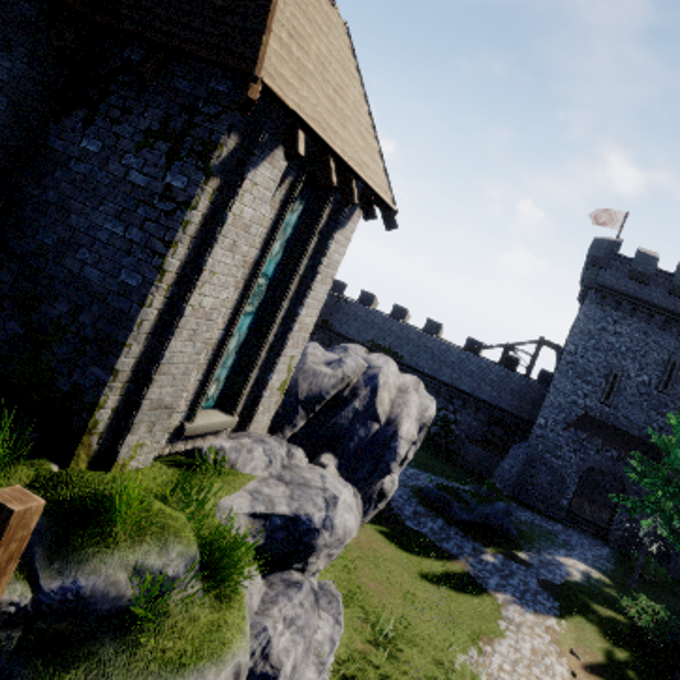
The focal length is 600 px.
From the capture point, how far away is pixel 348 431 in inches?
607

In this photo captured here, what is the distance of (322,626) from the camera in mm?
13085

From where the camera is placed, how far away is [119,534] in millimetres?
7909

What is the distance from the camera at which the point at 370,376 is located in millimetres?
16286

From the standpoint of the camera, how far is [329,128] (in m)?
10.2

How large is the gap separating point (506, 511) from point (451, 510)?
2626 millimetres

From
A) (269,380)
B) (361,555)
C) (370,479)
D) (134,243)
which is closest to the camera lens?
(134,243)

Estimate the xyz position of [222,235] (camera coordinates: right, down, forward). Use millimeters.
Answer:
(-1684, -1593, 9121)

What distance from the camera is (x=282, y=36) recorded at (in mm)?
8770

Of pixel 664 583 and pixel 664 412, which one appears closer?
pixel 664 583

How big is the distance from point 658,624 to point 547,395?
16419 millimetres

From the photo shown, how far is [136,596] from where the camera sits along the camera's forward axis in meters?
7.66

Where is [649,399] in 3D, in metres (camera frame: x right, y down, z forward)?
(18.86, 3.56, 35.03)

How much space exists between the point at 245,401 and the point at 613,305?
98.9 ft

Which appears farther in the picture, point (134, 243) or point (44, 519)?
point (134, 243)

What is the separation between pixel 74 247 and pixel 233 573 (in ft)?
16.5

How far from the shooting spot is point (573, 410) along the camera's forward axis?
36.5 meters

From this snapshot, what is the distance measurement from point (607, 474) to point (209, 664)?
4155cm

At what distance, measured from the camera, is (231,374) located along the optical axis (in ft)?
40.0

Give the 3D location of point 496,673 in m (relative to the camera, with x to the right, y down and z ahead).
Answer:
(4.31, 8.74, 16.81)

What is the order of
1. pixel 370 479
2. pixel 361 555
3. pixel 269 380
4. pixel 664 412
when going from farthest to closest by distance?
pixel 664 412
pixel 361 555
pixel 370 479
pixel 269 380

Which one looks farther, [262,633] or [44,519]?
[262,633]

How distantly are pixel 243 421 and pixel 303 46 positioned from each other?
7.43 m
